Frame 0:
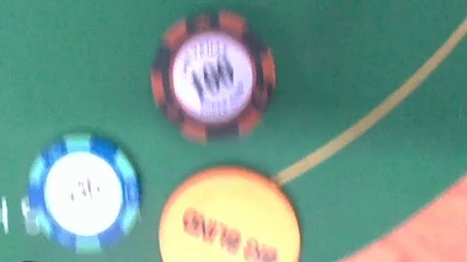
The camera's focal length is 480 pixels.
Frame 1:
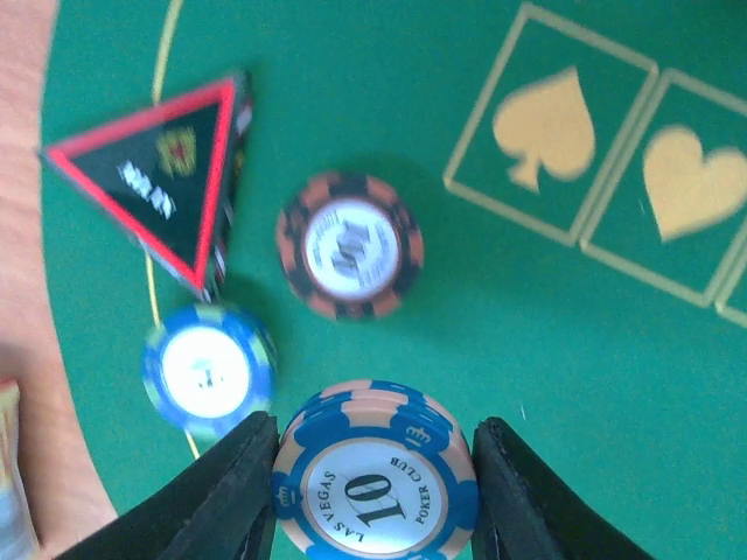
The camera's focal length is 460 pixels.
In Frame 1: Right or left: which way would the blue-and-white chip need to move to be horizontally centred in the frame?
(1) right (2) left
1

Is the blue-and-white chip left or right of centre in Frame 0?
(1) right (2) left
2

